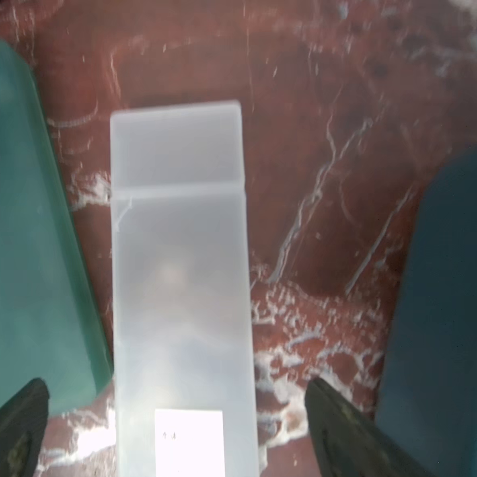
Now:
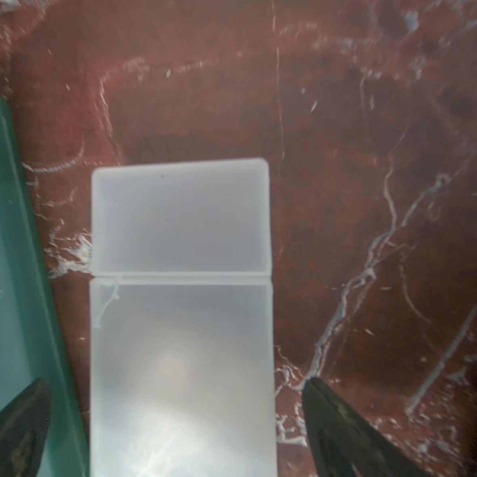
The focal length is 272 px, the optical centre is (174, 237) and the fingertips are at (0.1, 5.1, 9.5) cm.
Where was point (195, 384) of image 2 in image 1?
[187, 278]
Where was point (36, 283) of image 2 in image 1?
[64, 209]
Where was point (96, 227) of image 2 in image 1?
[113, 159]
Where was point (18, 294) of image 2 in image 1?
[53, 211]
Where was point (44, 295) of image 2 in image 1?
[70, 220]
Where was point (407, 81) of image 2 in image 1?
[341, 53]
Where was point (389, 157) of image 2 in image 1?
[329, 109]
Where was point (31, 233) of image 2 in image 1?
[58, 172]
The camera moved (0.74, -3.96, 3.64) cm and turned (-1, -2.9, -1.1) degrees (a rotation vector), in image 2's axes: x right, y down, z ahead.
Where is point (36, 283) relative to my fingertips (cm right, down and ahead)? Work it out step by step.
In image 1: (64, 209)
Lens distortion: small
With the camera's turn undone = (64, 209) rotated by (1, 2.9, 1.1) degrees = (80, 203)
Disparity in y = 203 - 283 = -80 px
Pixels from centre = 203 - 237 = -34 px
Depth = (focal length × move down - pixels from centre × move ahead) / disparity = (272 × (-3.96) - (-34) × 3.64) / (-80) = (-1077.12 - (-123.76)) / (-80) = -953.36 / (-80) = 11.9 cm
Right of the camera = (x - centre x) × depth / focal length = (36 - 174) × 11.9 / 272 = -6.0 cm
Down from the camera = (y - centre y) × depth / focal length = (283 - 237) × 11.9 / 272 = 2.0 cm
Offset = (right, down, depth) - fingertips = (-6.0, 2.0, 11.9) - (0.1, 5.1, 9.5) = (-6.1, -3.1, 2.4) cm
Between the fingers? no
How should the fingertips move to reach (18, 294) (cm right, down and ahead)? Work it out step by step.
In image 1: (53, 211)
Lens distortion: small
With the camera's turn undone = (53, 211) rotated by (1, 2.9, 1.1) degrees = (69, 205)
Disparity in y = 205 - 294 = -89 px
Pixels from centre = 205 - 237 = -32 px
Depth = (focal length × move down - pixels from centre × move ahead) / disparity = (272 × (-3.96) - (-32) × 3.64) / (-89) = (-1077.12 - (-116.48)) / (-89) = -960.64 / (-89) = 10.8 cm
Right of the camera ≈ -6.2 cm
Down from the camera ≈ 2.1 cm
Offset = (right, down, depth) - fingertips = (-6.2, 2.1, 10.8) - (0.1, 5.1, 9.5) = (-6.3, -3.0, 1.3) cm
Between the fingers? no
